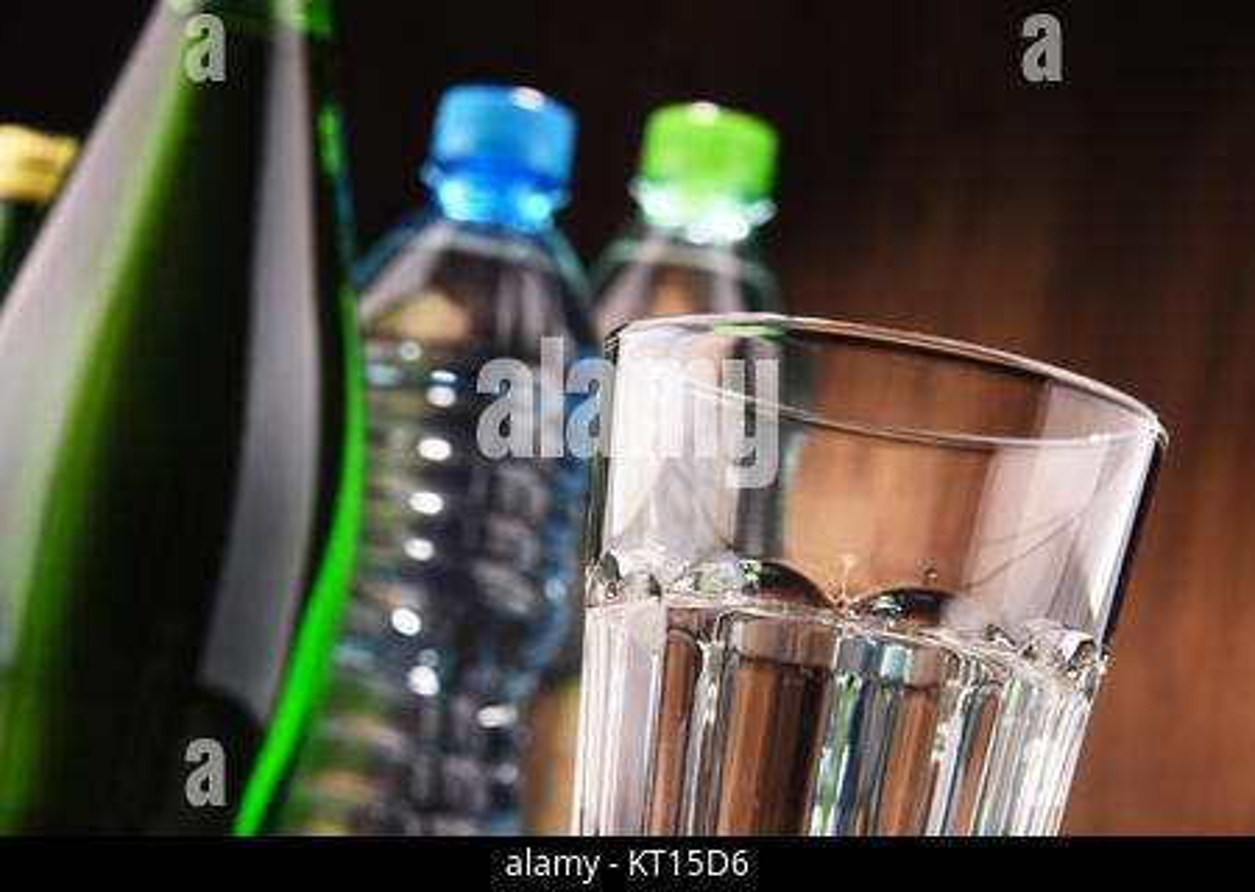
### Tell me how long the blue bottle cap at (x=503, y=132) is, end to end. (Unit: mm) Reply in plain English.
Maybe 29 mm.

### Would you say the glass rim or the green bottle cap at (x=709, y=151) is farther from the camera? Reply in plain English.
That would be the green bottle cap.

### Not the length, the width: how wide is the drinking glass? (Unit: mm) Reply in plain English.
My estimate is 89 mm.

